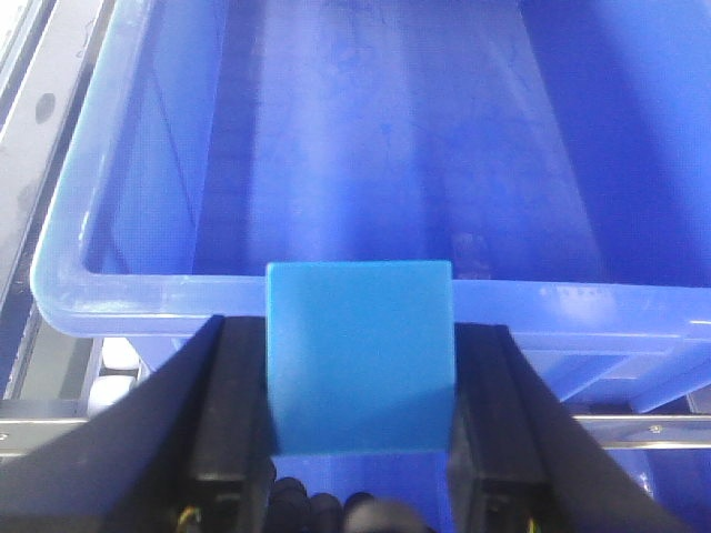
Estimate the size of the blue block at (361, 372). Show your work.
Physical size ≈ 3.5 cm
Edges: (359, 262), (363, 451)
Size in pixels = √((363 - 359)² + (451 - 262)²) = 189 px
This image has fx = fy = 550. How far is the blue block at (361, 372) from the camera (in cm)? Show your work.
Depth = focal length × physical size / size in pixels = 550 × 3.5 / 189 = 10.2 cm
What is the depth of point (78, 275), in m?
0.191
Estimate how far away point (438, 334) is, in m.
0.099
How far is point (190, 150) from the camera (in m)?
0.372
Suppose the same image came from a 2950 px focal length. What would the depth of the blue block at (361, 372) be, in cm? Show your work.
Depth = focal length × physical size / size in pixels = 2950 × 3.5 / 189 = 54.6 cm
